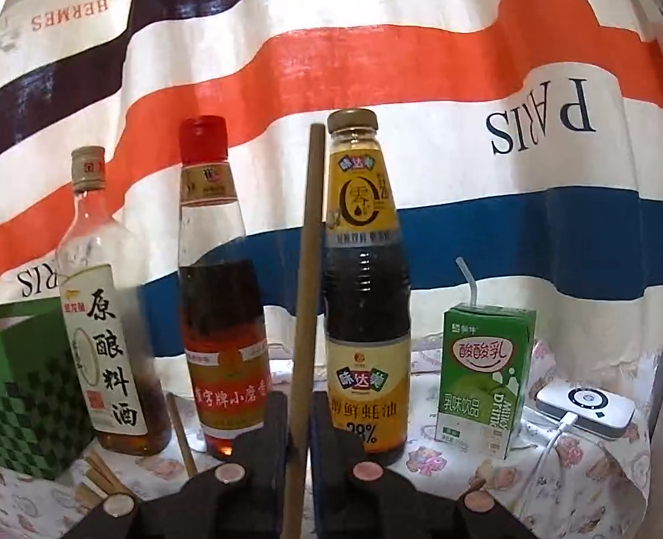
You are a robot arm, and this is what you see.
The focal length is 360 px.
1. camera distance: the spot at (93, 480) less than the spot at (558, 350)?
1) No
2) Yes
2
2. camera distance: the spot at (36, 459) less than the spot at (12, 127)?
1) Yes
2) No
1
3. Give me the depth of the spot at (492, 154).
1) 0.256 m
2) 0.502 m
1
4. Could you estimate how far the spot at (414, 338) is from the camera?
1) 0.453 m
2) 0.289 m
2
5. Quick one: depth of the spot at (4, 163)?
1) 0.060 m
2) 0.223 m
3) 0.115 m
2
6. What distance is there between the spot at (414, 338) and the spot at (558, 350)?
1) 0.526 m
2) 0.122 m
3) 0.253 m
2
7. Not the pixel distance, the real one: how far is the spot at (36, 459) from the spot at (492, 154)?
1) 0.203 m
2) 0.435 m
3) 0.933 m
2
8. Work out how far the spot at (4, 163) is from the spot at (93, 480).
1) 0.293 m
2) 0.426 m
1
